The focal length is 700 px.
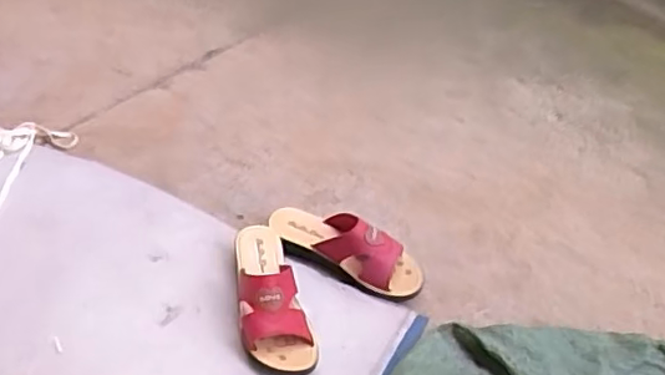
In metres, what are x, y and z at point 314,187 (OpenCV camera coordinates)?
(-0.030, 0.000, 1.120)

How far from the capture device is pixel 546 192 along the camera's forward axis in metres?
1.171

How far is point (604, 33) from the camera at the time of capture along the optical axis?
155.9 centimetres

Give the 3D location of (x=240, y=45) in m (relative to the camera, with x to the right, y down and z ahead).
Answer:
(-0.187, -0.289, 1.411)

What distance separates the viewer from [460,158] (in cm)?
121.3

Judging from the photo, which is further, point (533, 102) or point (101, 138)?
point (533, 102)

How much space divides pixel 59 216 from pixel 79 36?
51.3 cm

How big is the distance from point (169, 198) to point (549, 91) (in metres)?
0.772

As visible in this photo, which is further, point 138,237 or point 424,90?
point 424,90

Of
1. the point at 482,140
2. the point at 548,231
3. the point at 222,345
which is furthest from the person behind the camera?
the point at 482,140

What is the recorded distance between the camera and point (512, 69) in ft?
4.723

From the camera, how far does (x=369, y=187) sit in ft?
3.753

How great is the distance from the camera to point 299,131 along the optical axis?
1215 millimetres

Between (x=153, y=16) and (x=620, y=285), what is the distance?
40.58 inches

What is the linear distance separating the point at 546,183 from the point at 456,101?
9.83 inches

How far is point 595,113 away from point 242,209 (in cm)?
71.0

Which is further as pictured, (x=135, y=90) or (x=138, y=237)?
(x=135, y=90)

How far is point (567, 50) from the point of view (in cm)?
149.7

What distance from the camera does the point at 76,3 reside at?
4.810ft

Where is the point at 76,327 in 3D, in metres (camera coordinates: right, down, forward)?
(-0.340, 0.186, 0.904)

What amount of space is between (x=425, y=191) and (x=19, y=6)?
95.8 centimetres

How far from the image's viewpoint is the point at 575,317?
3.247 ft

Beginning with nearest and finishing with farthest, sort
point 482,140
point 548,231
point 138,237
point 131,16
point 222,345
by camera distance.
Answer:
1. point 222,345
2. point 138,237
3. point 548,231
4. point 482,140
5. point 131,16
